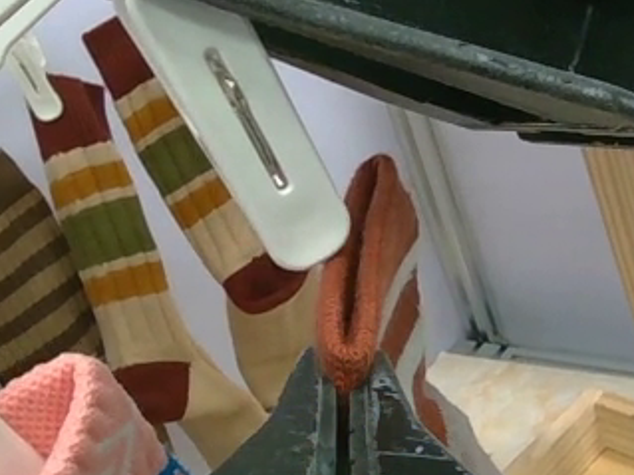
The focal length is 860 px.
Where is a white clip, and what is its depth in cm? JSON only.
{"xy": [195, 42], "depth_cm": 12.7}
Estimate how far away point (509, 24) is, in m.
0.131
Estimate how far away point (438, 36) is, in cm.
12.8
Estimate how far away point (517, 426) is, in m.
0.743
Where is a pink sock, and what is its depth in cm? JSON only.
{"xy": [68, 406], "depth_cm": 13.8}
